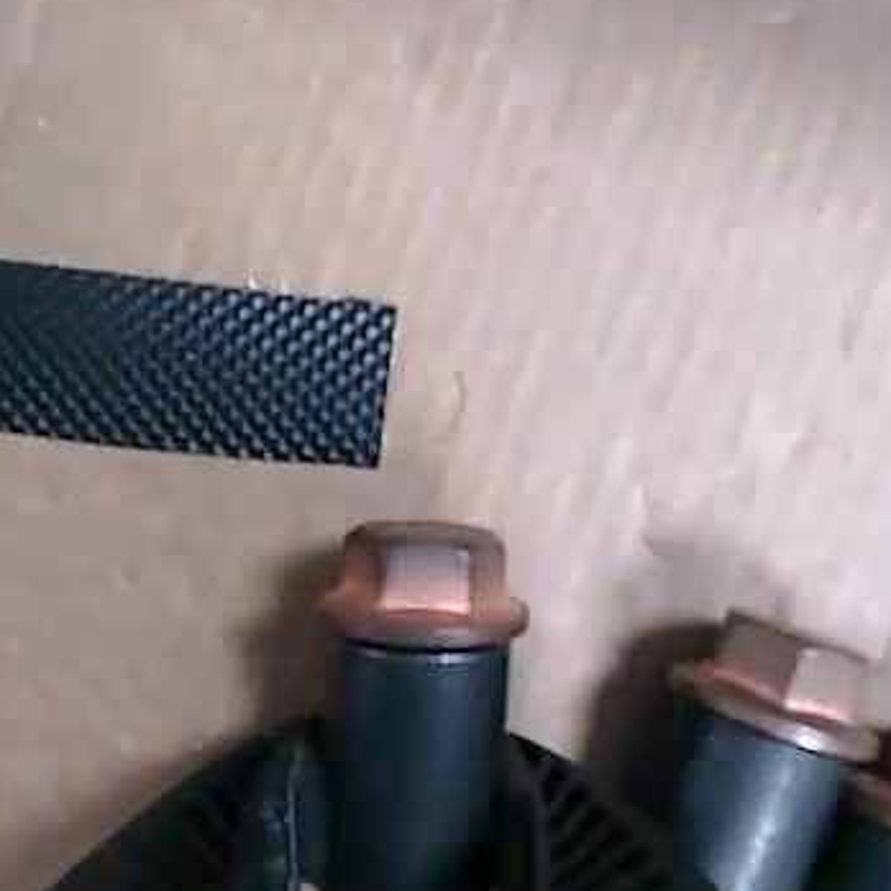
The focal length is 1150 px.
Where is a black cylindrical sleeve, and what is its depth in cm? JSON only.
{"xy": [408, 841], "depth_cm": 11.6}
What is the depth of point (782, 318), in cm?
12.5
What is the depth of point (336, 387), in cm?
12.8
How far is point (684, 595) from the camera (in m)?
0.130
